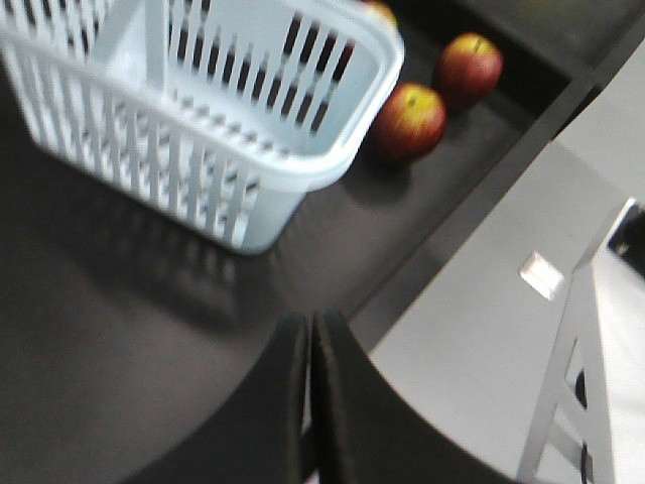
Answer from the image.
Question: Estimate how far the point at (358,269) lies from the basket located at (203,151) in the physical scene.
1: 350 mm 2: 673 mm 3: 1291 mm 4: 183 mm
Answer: 4

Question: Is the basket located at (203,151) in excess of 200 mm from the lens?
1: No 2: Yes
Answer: 2

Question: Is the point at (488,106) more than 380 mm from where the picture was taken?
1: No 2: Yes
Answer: 2

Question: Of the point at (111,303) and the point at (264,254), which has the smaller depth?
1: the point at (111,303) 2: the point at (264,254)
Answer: 1

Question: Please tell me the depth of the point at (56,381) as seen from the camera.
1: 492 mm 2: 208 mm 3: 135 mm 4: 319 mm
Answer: 4

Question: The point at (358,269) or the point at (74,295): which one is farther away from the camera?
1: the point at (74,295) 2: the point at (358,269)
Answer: 2

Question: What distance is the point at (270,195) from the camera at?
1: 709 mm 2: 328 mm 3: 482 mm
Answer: 2

